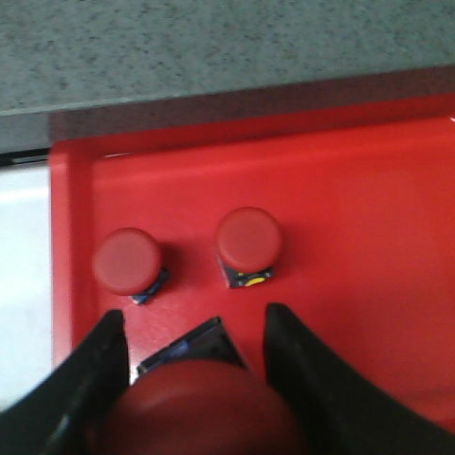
gripper aperture needed for the red button @ 129,256?

36 mm, roughly.

The red button @ 129,256 and the red tray @ 379,191: which one is nearer to the camera?

The red button, it seems.

